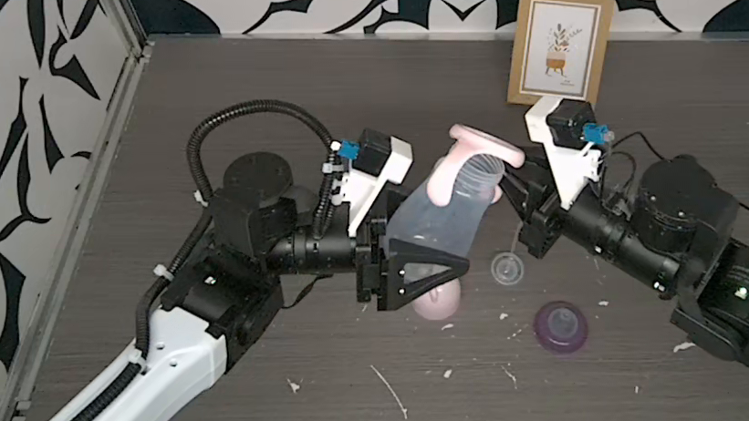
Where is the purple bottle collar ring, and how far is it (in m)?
(559, 324), 0.876 m
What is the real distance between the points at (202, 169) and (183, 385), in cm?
16.3
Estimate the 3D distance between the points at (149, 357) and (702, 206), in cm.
42.1
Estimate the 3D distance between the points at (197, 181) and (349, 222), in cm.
13.8
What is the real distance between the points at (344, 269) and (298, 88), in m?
0.613
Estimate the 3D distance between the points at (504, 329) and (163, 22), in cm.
80.5
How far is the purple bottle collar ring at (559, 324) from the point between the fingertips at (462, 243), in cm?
29.3
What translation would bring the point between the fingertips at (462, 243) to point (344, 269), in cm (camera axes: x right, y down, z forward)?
-10.8, 1.8, -3.0
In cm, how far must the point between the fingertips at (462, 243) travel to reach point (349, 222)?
11.4
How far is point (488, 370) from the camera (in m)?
0.867
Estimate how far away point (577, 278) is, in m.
0.938
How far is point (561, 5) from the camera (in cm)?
106.0
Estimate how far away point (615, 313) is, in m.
0.909
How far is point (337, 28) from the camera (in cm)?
126.8
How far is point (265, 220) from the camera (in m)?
0.576
